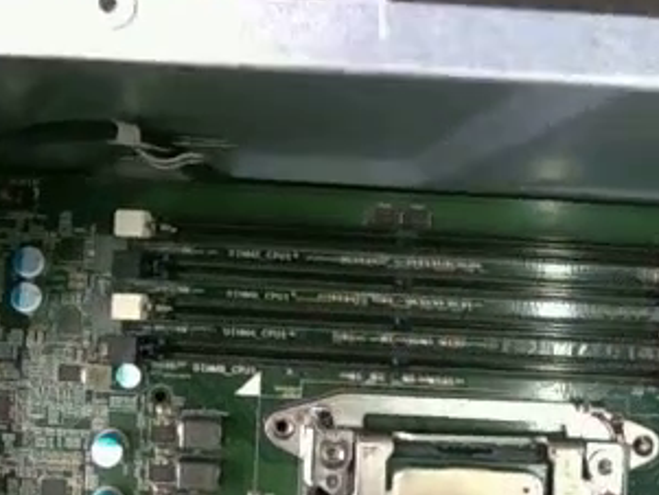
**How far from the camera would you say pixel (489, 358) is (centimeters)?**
23.3

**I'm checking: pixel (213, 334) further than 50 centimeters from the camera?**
No.

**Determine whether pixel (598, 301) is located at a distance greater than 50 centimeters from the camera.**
No.

